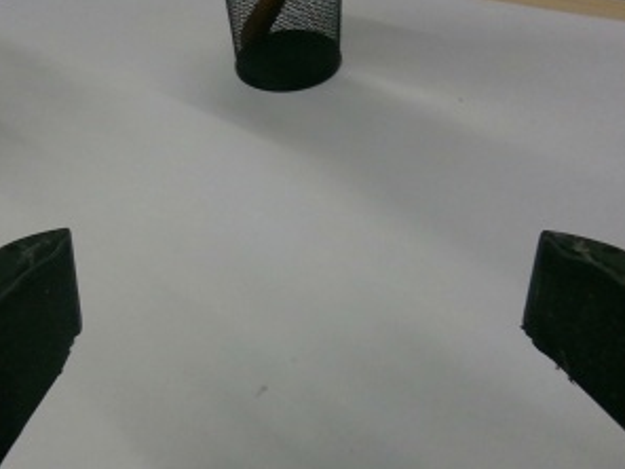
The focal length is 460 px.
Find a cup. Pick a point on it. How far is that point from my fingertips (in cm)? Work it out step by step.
Where the fingertips would meet: pixel (295, 241), depth ≈ 11.2 cm
Cup: pixel (286, 15), depth ≈ 29.3 cm
Ahead = object depth − fingertip depth = 29.3 − 11.2 = 18.1 cm
Right of the fingertips ≈ 0.9 cm
Down from the fingertips ≈ -13.3 cm
Straight-line distance = √(ahead² + right² + down²) = √(18.1² + 0.9² + (-13.3)²) = 22.5 cm
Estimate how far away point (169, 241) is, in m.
0.25
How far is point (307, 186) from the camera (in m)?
0.27
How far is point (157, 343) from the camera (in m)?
0.21
